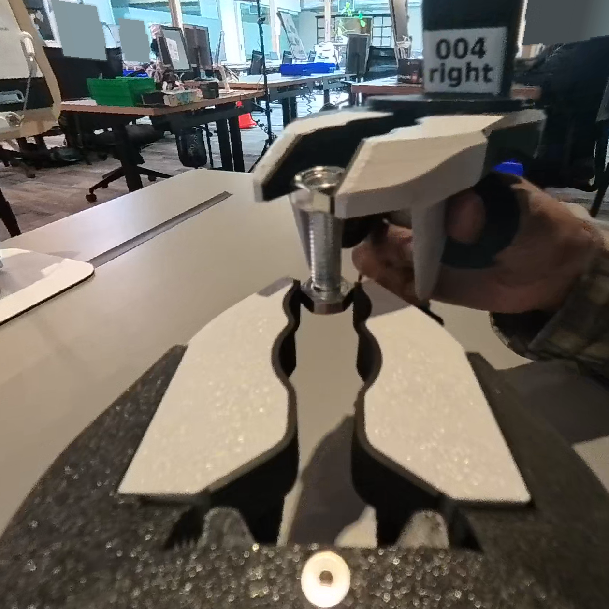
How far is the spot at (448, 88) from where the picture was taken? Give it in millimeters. It's roughly 202 millimeters from the lens.
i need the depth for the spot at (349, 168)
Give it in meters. The depth is 0.101 meters.
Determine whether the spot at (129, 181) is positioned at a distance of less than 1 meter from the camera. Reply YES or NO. NO
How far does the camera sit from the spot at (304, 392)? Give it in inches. The camera is 11.2 inches from the spot at (304, 392).
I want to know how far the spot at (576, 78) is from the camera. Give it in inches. I'd say 59.7 inches.
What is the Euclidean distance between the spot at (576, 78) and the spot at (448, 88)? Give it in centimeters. Roughly 185.1 centimeters.
